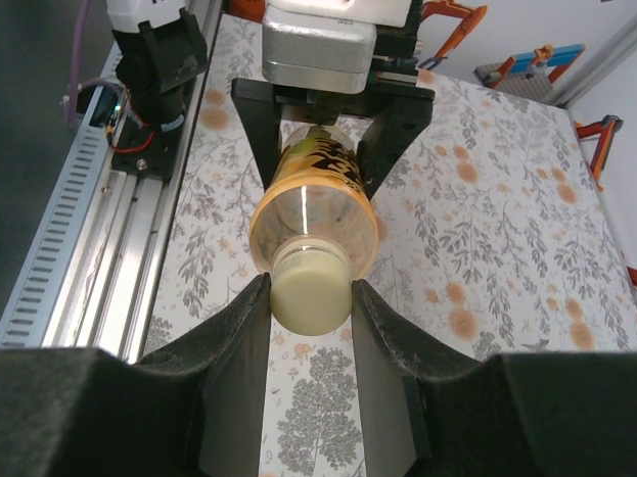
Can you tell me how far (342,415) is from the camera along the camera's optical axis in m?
0.43

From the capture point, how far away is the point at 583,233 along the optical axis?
67.3cm

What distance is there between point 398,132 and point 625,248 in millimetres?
702

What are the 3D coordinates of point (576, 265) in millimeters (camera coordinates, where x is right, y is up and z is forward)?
(408, -42, 634)

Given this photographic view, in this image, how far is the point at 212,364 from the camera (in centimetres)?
7.1

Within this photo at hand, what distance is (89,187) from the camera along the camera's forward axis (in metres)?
0.46

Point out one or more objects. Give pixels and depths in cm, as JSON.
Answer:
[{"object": "amber bottle", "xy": [313, 212], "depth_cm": 17.3}, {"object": "pale yellow cap", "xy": [310, 291], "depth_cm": 14.0}, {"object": "metal rail", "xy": [101, 227], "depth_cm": 44.8}]

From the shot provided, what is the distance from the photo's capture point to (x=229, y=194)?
0.51 metres

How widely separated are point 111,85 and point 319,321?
531 millimetres

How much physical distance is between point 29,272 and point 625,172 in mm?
931

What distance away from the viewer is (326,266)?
141 mm

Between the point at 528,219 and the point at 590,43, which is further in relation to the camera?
the point at 590,43

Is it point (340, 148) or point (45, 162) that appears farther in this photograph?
point (45, 162)

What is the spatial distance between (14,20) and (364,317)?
68.3 centimetres

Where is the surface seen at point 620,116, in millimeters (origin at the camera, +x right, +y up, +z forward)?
(571, 231, 755)

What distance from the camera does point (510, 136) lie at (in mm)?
738

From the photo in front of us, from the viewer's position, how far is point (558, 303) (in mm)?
588

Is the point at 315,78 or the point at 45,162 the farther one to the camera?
the point at 45,162
